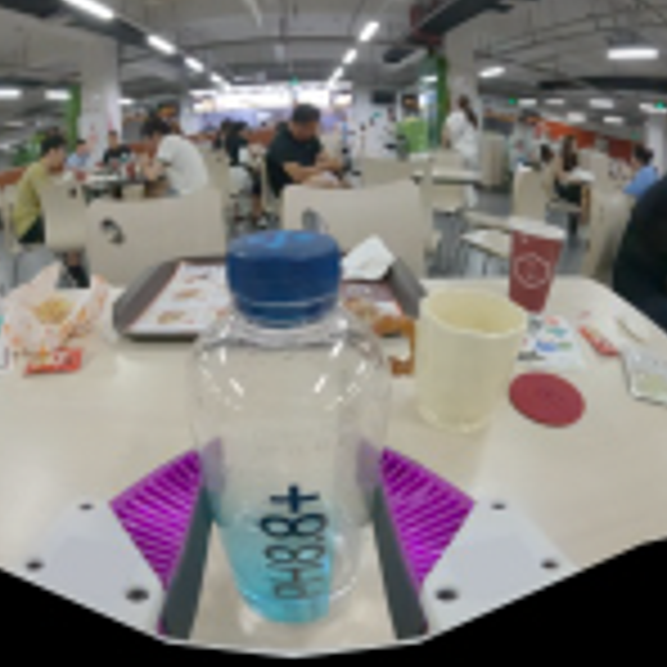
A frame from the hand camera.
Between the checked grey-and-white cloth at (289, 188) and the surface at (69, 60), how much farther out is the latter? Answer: I can't tell, because I don't see any checked grey-and-white cloth.
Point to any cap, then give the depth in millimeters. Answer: (286, 277), 86 millimeters
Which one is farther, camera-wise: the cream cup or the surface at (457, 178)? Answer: The surface at (457, 178)
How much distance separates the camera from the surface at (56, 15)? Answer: Approx. 2355 millimeters
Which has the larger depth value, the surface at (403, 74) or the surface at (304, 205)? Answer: The surface at (403, 74)
